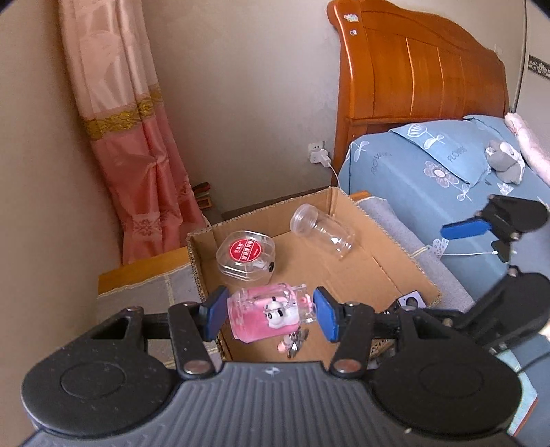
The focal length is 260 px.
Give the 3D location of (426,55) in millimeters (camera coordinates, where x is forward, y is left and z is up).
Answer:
(834, -729, 826)

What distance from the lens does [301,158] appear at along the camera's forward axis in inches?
45.78

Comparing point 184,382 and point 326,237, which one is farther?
point 326,237

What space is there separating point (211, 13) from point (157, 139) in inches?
20.22

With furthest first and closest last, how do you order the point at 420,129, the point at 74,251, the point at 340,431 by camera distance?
the point at 420,129 → the point at 74,251 → the point at 340,431

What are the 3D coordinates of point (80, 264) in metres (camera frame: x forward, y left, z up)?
(0.398, 0.377, -0.068)

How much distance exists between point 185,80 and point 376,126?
30.35 inches

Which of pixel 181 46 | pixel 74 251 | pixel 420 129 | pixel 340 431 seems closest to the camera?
pixel 340 431

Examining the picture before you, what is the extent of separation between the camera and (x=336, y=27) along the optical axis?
72.5 centimetres

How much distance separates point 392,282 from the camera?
1.078 feet

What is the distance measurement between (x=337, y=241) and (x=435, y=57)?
121.3 centimetres

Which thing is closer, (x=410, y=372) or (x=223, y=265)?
(x=410, y=372)

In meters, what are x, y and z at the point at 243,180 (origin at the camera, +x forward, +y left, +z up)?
(1.123, 0.131, 0.223)

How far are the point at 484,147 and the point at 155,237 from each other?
131.7 cm

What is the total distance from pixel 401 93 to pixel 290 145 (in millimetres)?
560

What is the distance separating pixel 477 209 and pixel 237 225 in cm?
74.7

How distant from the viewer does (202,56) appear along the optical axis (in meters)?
0.718

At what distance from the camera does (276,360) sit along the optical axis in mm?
267

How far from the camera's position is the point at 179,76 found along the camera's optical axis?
2.413 ft

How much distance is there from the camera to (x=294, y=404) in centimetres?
4.6

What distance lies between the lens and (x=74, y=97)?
40.8 cm

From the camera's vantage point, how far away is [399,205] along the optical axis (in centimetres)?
78.3

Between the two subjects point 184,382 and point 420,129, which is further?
point 420,129
